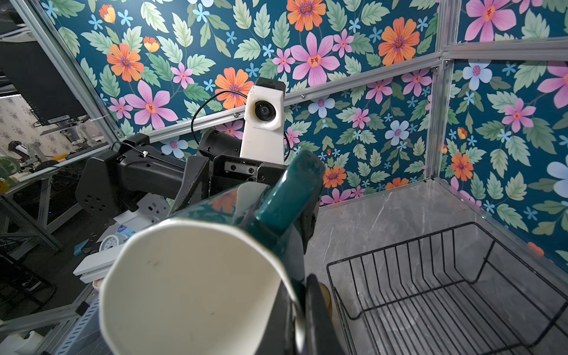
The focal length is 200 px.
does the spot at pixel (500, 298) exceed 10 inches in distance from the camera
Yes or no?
yes

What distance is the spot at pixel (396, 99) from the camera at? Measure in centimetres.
64.3 centimetres

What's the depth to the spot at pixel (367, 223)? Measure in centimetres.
64.4 centimetres

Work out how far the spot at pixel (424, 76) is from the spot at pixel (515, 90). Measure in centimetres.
22.8 centimetres

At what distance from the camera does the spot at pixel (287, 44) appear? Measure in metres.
0.561 metres

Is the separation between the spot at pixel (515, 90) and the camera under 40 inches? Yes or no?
yes

